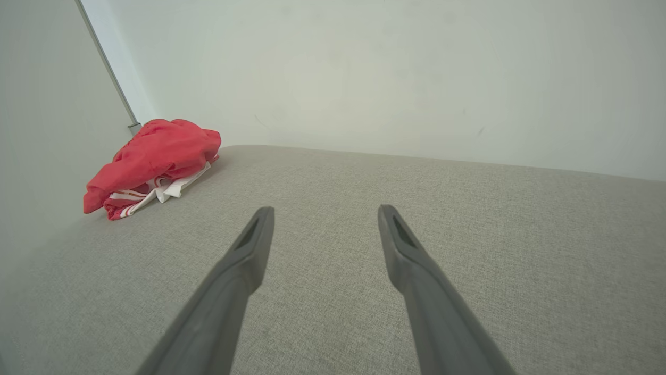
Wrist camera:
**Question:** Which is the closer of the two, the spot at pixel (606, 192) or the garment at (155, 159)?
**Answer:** The spot at pixel (606, 192).

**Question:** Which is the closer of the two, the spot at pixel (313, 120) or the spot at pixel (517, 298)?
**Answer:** The spot at pixel (517, 298).

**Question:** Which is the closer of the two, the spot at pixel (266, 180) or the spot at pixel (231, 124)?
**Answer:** The spot at pixel (266, 180).

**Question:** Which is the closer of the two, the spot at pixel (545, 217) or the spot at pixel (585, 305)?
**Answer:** The spot at pixel (585, 305).

